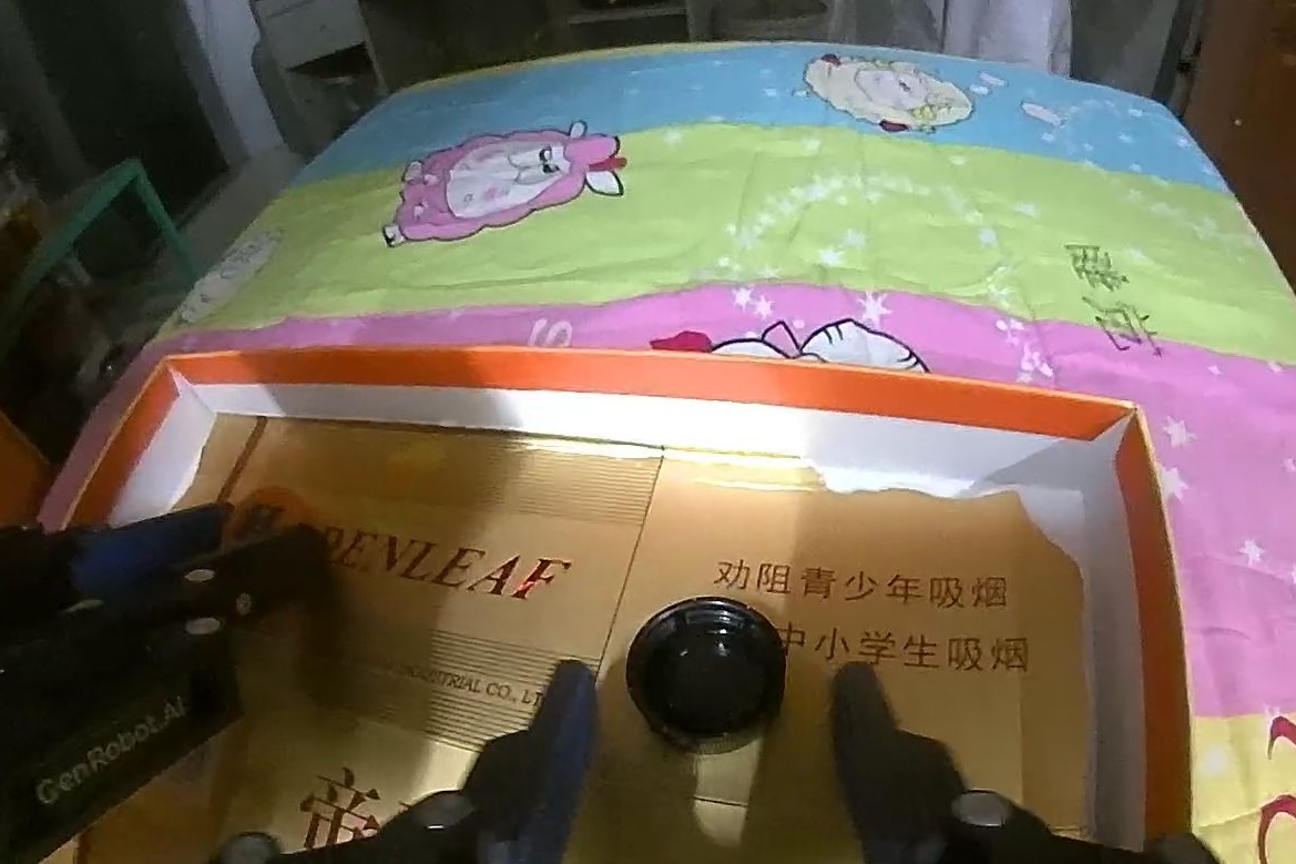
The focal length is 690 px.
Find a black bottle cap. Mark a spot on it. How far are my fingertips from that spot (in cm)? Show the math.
Where the fingertips would meet: pixel (724, 690), depth ~ 12.9 cm
Black bottle cap: pixel (702, 669), depth ~ 12.9 cm
Ahead = object depth - fingertip depth = 12.9 - 12.9 = 0.0 cm
Right of the fingertips ~ -0.4 cm
Down from the fingertips ~ -0.4 cm
Total distance = sqrt(ahead**2 + right**2 + down**2) = sqrt(0.0**2 + (-0.4)**2 + (-0.4)**2) = 0.6 cm
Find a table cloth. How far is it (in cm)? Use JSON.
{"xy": [844, 209], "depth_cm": 23.9}
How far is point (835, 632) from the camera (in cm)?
14.2
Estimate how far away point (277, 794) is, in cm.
12.6
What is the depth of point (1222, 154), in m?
0.616
